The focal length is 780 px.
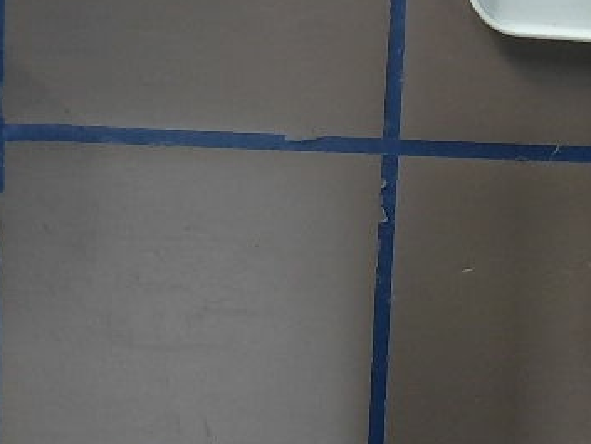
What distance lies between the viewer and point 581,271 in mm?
474

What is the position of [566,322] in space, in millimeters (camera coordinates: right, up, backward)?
(168, -62, -477)

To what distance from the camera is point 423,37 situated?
1.525 feet

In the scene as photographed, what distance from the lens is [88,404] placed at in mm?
500

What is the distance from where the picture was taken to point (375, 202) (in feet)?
1.564

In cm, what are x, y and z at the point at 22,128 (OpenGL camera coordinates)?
(-16.7, 5.8, -48.5)

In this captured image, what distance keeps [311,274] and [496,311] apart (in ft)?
0.384

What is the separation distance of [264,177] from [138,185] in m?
0.078

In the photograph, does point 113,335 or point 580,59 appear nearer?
point 580,59

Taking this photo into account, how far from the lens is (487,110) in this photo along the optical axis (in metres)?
0.467

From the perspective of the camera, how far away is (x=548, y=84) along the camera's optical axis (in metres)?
0.463

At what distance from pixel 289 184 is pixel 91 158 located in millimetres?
123

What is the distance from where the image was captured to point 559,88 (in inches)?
18.23

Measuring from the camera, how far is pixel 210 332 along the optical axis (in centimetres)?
49.1

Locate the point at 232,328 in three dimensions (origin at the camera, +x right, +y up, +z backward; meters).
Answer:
(-0.039, -0.066, -0.490)

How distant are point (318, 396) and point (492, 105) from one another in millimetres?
210

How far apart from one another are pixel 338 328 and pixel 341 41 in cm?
17.7

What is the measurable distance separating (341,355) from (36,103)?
0.244m

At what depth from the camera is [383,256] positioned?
1.574 ft
